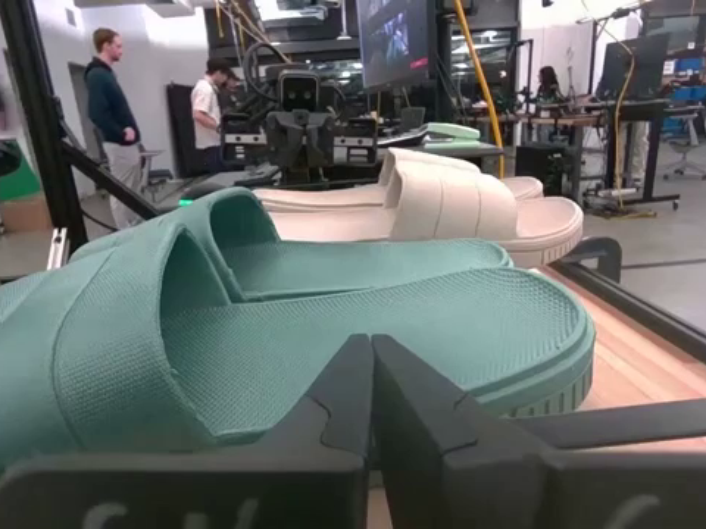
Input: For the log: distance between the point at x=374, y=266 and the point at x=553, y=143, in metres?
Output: 5.103
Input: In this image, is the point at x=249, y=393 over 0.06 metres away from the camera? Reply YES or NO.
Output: YES
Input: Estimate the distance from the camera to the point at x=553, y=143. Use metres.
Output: 4.797
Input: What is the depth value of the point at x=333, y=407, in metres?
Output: 0.069
